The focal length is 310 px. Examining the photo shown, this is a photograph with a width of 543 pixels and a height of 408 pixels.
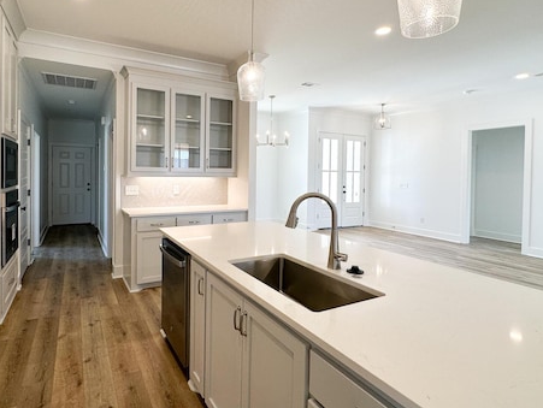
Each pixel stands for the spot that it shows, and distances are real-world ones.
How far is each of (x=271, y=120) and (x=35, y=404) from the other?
21.6 feet

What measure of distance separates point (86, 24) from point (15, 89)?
957mm

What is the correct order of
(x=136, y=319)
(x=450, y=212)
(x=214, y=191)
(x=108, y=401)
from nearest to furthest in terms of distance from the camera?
1. (x=108, y=401)
2. (x=136, y=319)
3. (x=214, y=191)
4. (x=450, y=212)

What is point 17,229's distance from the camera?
286 centimetres

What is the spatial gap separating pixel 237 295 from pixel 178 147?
9.10 ft

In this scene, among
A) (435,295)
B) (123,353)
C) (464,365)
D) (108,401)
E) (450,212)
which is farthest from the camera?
(450,212)

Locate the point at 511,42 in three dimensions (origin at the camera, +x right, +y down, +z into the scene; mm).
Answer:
(2609, -1819, 3682)

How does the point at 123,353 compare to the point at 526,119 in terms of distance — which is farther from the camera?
the point at 526,119

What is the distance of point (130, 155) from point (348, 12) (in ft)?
8.87

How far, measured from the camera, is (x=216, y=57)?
12.1ft

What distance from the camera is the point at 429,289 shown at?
1.36 metres

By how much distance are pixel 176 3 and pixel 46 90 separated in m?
3.13

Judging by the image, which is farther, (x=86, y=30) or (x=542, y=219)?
(x=542, y=219)

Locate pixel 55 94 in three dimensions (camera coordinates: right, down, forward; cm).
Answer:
(-350, -177, 435)

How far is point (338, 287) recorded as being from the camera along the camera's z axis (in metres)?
1.51

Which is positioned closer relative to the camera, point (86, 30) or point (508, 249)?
point (86, 30)

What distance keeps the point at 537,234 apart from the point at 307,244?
5501 millimetres

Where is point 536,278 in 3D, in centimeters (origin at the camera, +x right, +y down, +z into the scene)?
(336, 93, 464)

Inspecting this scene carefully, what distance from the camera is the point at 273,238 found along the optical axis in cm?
216

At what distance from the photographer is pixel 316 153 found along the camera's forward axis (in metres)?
7.08

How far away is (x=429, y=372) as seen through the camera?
2.66ft

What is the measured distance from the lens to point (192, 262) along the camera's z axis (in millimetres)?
1845

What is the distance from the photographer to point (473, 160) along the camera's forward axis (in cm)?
747
